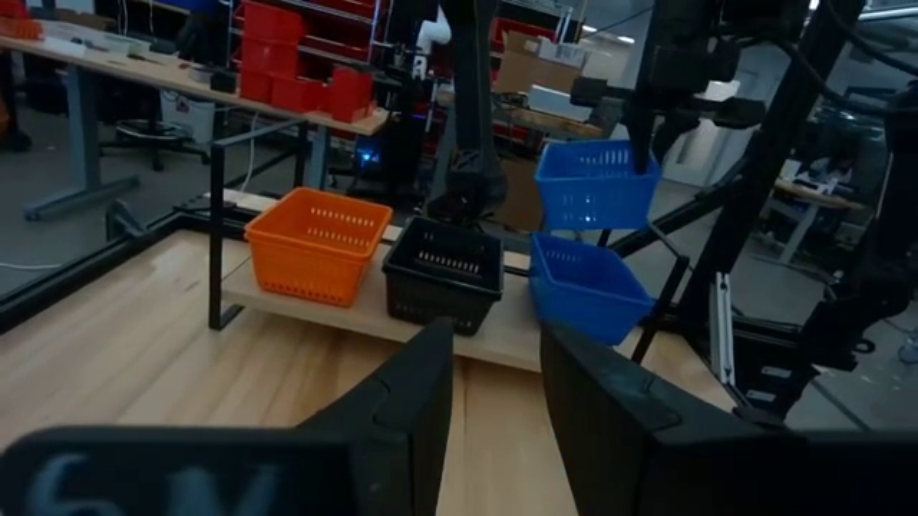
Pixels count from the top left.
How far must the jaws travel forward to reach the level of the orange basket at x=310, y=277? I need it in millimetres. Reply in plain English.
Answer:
Looking down the gripper's axis, the fingertips are behind the orange basket at x=310, y=277 by 302mm.
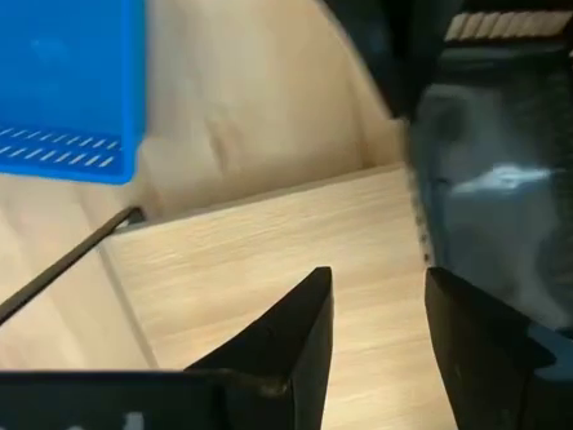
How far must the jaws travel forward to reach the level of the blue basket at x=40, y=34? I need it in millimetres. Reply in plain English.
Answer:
Looking down the gripper's axis, the fingertips are behind the blue basket at x=40, y=34 by 152mm.
